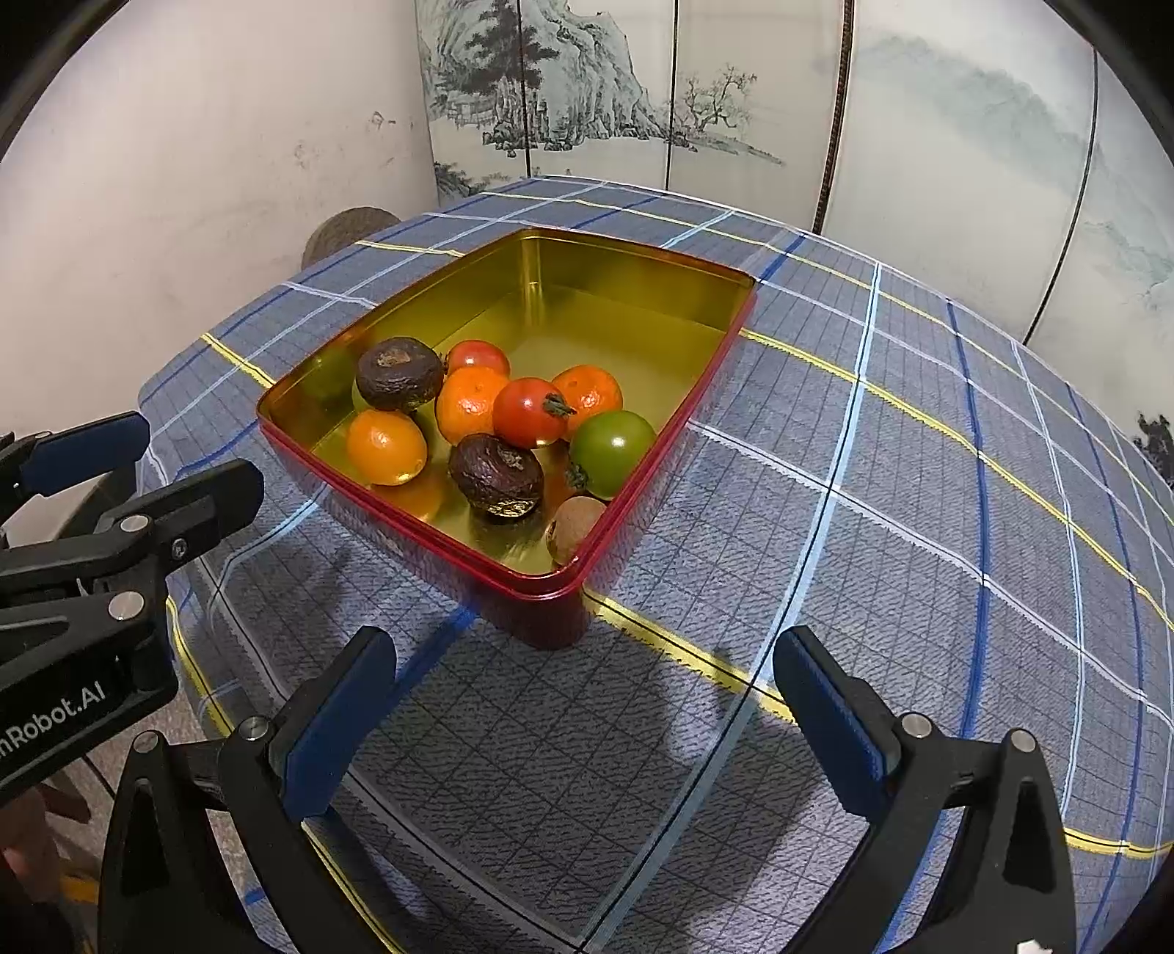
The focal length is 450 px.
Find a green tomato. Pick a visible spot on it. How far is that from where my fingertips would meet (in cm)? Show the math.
Where the fingertips would meet: pixel (586, 622), depth ~ 12.9 cm
Green tomato: pixel (609, 442), depth ~ 17.2 cm
Ahead = object depth - fingertip depth = 17.2 - 12.9 = 4.3 cm
Right of the fingertips ~ 0.9 cm
Down from the fingertips ~ -5.8 cm
Straight-line distance = sqrt(ahead**2 + right**2 + down**2) = sqrt(4.3**2 + 0.9**2 + (-5.8)**2) = 7.3 cm
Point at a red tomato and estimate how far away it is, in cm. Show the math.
Position in the image: (532, 412)
Edge pixels: (495, 399), (566, 427)
Apparent span = sqrt((566 - 495)**2 + (427 - 399)**2) = 76 px
True span ~ 3.2 cm
Distance = focal length * true span / apparent span = 450 * 3.2 / 76 = 18.9 cm
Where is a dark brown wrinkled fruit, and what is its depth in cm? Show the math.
Position in the image: (499, 478)
Edge pixels: (449, 458), (541, 496)
Apparent span = sqrt((541 - 449)**2 + (496 - 458)**2) = 100 px
True span ~ 4.0 cm
Distance = focal length * true span / apparent span = 450 * 4.0 / 100 = 18.0 cm
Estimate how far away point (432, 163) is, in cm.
138.7
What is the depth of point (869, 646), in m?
0.15
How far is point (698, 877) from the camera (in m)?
0.10
